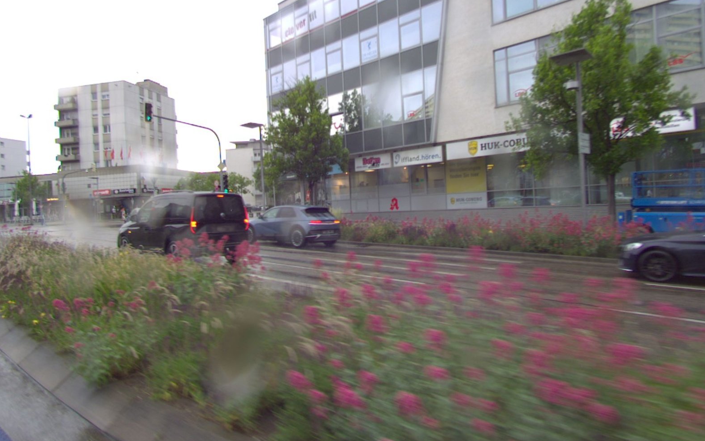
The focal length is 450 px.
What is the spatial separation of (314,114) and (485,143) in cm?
1003

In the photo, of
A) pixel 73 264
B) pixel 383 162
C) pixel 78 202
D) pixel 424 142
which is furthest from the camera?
pixel 78 202

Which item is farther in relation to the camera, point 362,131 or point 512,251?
point 362,131

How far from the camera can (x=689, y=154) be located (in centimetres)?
1982

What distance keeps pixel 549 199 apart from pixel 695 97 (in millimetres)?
7677

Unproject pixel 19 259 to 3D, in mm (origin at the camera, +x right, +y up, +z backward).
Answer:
(-5612, -649, -7398)

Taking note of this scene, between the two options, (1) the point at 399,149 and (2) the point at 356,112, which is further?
(2) the point at 356,112

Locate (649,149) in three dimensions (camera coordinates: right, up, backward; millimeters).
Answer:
(10906, 2540, -16756)

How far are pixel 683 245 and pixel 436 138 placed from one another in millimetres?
17995

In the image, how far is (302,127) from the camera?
28.2 metres

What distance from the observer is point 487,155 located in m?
26.2

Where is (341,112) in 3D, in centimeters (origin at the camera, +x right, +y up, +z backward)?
(-77, 727, -3083)

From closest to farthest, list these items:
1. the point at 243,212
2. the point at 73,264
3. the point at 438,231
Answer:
the point at 73,264 < the point at 243,212 < the point at 438,231

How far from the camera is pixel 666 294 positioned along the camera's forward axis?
290 inches

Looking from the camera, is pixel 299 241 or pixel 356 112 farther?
pixel 356 112

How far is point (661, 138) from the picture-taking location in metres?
16.7

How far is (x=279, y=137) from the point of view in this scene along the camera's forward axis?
29252 mm

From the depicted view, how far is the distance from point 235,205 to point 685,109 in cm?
1864

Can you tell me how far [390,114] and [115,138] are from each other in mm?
66131

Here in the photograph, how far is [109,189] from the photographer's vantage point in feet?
223

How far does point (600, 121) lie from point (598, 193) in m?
6.68

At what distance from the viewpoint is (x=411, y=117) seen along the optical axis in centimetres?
2706

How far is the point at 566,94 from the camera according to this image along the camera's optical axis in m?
17.3
